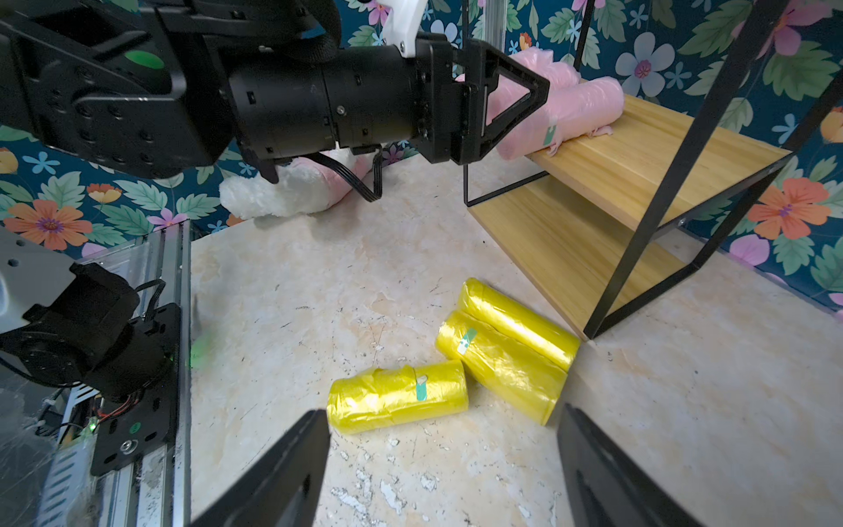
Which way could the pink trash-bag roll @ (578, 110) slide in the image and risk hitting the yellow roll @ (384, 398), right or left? Left
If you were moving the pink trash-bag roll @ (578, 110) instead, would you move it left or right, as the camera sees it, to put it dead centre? Left
